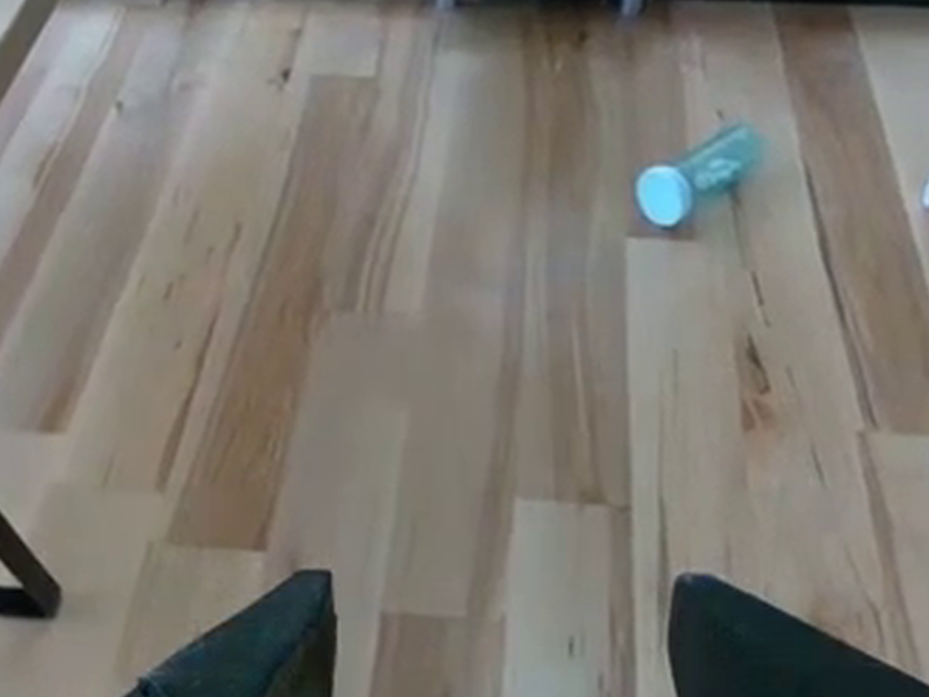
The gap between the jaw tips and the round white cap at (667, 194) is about 33.6 cm.
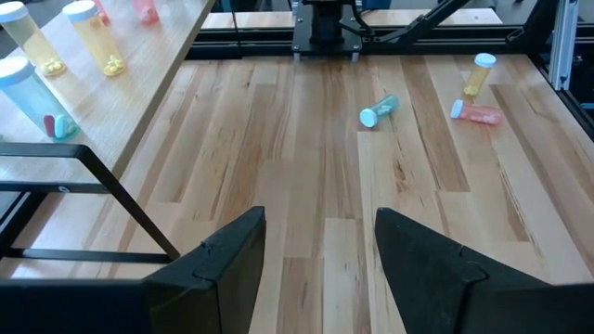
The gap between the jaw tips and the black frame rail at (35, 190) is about 23.0 cm.
